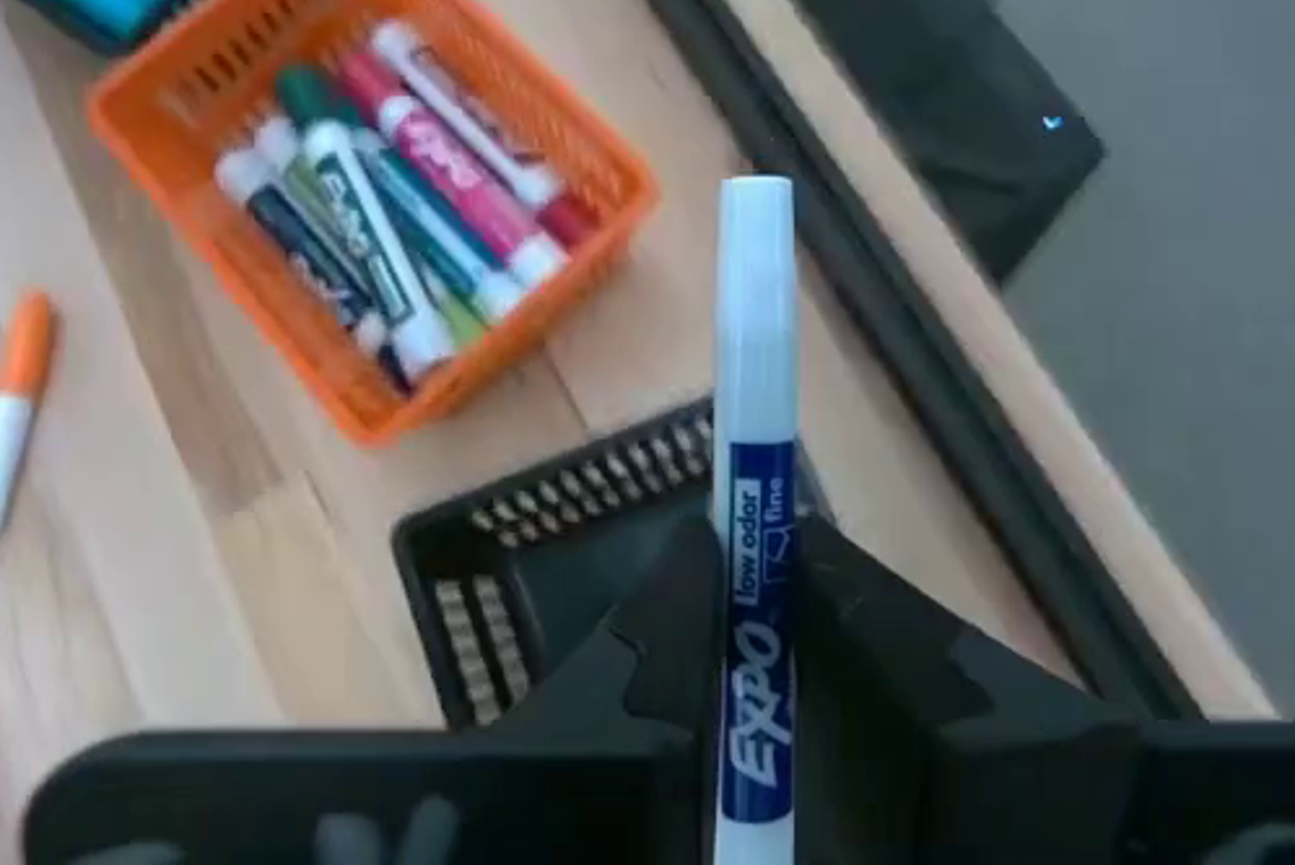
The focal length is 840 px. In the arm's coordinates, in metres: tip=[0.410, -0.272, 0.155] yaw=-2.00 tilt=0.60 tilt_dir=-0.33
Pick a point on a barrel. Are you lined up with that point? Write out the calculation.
Barrel: at (751, 590)
Where the gripper would land if lowered straight down: (739, 578)
Gap right in the picture ≈ -0.002 m
Gap up in the picture ≈ -0.006 m
Picture right, in the arm's axes = (cos(yaw), sin(yaw)) = (cos(-2.00), sin(-2.00)) = (-0.416, -0.909)
Picture up, in the arm's axes = (-sin(yaw), cos(yaw)) = (0.909, -0.416)
Move = gap right × picture right + gap up × picture up = -0.002 × (-0.416, -0.909) + (-0.006) × (0.909, -0.416) = (-0.005, 0.004) m
Target = tip + move = (0.410, -0.272) + (-0.005, 0.004) = (0.405, -0.268) m
Length of the move = √((-0.005)² + 0.004²) = 0.006 m
Lined up (within 0.02 m)? 0.006 < 0.02, so yes
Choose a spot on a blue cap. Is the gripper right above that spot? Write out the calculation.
Blue cap: at (753, 398)
Where the gripper would land if lowered straight down: (739, 578)
Gap right in the picture ≈ 0.000 m
Gap up in the picture ≈ 0.015 m
Picture right, in the arm's axes = (cos(yaw), sin(yaw)) = (cos(-2.00), sin(-2.00)) = (-0.416, -0.909)
Picture up, in the arm's axes = (-sin(yaw), cos(yaw)) = (0.909, -0.416)
Move = gap right × picture right + gap up × picture up = 0.000 × (-0.416, -0.909) + 0.015 × (0.909, -0.416) = (0.014, -0.006) m
Target = tip + move = (0.410, -0.272) + (0.014, -0.006) = (0.424, -0.278) m
Length of the move = √(0.014² + (-0.006)²) = 0.015 m
Lined up (within 0.02 m)? 0.015 < 0.02, so yes
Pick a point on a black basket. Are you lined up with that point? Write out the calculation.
Black basket: at (580, 541)
Where the gripper would land if lowered straight down: (739, 578)
Gap right in the picture ≈ -0.051 m
Gap up in the picture ≈ 0.011 m
Picture right, in the arm's axes = (cos(yaw), sin(yaw)) = (cos(-2.00), sin(-2.00)) = (-0.416, -0.909)
Picture up, in the arm's axes = (-sin(yaw), cos(yaw)) = (0.909, -0.416)
Move = gap right × picture right + gap up × picture up = -0.051 × (-0.416, -0.909) + 0.011 × (0.909, -0.416) = (0.031, 0.042) m
Target = tip + move = (0.410, -0.272) + (0.031, 0.042) = (0.441, -0.230) m
Length of the move = √(0.031² + 0.042²) = 0.052 m
Lined up (within 0.02 m)? 0.052 ≥ 0.02, so no
